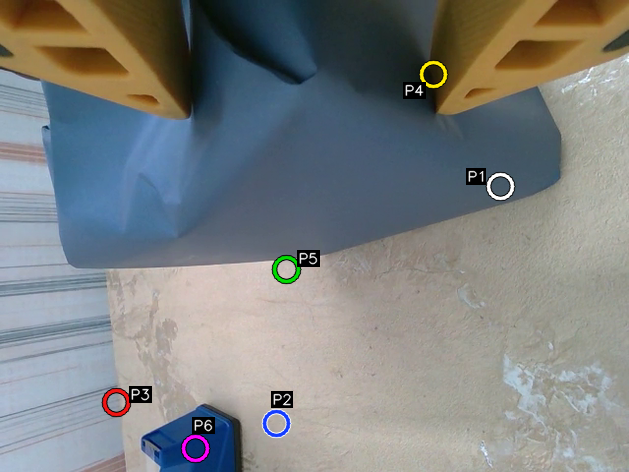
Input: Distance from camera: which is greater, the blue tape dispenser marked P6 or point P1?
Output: The more distant is the blue tape dispenser marked P6.
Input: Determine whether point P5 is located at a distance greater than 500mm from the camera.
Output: no
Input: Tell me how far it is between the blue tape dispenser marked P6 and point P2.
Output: I get 74mm.
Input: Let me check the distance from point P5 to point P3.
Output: Looks like 508mm.
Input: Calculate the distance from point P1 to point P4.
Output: Roughly 66mm in a straight line.
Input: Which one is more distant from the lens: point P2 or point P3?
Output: Point P3 is further.
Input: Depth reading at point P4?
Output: The camera is 91mm from point P4.
